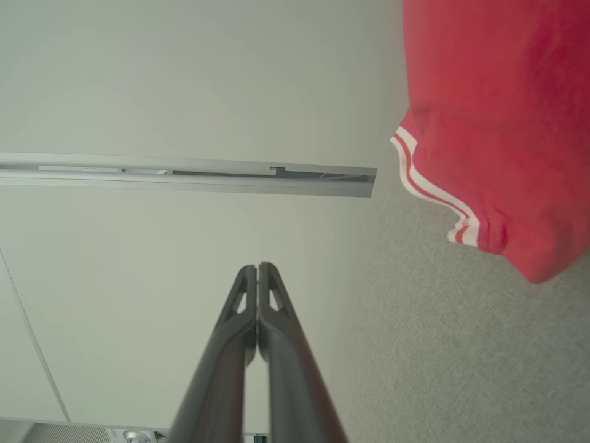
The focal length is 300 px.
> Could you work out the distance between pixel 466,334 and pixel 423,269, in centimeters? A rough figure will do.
around 7 cm
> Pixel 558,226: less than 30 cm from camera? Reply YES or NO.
YES
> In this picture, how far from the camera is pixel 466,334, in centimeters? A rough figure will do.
around 22 cm
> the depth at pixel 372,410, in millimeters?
around 343 mm
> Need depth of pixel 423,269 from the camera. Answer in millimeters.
around 276 mm
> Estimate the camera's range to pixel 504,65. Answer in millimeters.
around 143 mm
